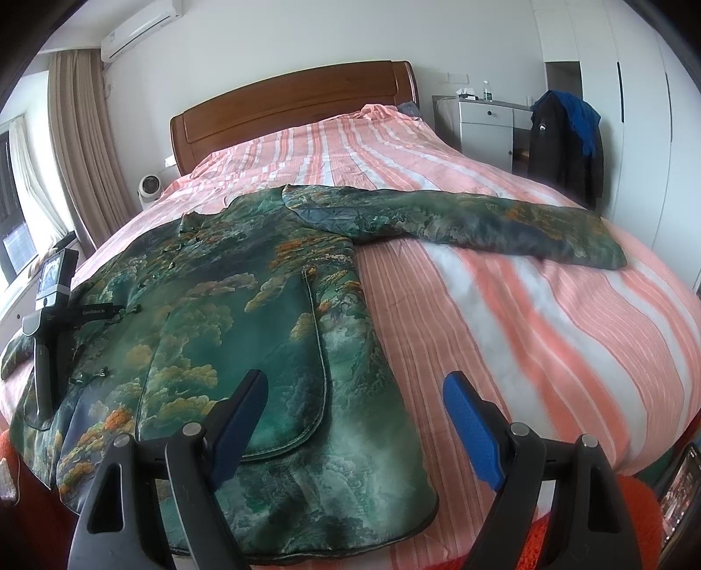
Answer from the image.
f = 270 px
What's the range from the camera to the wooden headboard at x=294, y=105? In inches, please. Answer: 57.9 inches
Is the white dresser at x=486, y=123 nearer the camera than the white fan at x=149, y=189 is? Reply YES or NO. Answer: YES
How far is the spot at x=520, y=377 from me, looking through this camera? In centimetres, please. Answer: 13.5 centimetres
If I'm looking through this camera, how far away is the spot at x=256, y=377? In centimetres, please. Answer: 9.7 centimetres
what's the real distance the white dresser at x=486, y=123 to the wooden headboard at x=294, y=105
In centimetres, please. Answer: 130.7 centimetres
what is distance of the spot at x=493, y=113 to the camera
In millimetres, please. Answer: 1264 millimetres
